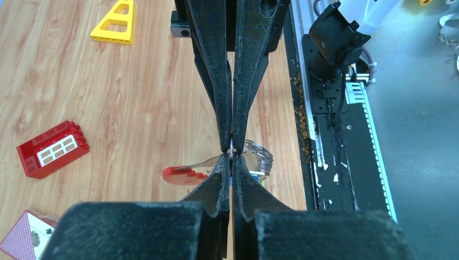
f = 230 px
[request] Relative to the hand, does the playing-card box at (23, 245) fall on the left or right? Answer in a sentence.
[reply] The answer is left.
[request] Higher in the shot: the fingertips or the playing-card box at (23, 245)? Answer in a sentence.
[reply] The fingertips are higher in the shot.
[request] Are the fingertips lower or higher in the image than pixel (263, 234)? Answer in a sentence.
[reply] The fingertips are higher in the image.
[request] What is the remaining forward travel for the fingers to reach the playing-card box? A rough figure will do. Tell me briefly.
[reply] The playing-card box: 11 millimeters.
